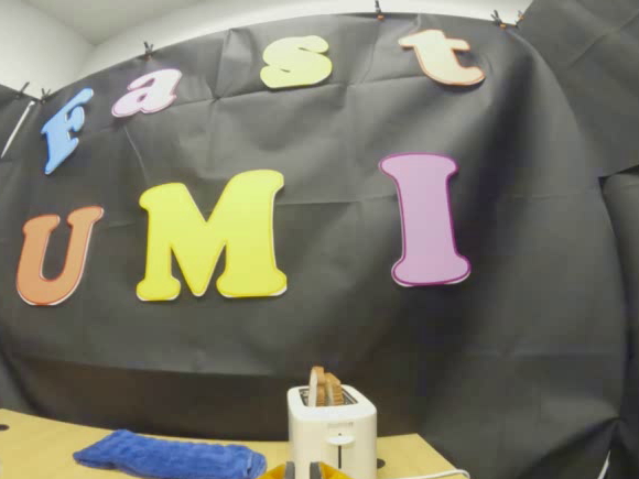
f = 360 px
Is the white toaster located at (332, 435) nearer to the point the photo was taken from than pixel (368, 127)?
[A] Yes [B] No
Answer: [A]
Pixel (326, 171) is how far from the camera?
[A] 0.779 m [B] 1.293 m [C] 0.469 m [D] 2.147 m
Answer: [A]
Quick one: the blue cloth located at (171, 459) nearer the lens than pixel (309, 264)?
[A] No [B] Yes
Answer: [B]
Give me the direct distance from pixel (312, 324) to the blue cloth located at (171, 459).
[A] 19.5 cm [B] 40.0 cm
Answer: [B]
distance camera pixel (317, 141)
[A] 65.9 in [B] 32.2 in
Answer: [B]
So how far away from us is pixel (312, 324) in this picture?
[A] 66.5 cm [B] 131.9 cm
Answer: [A]
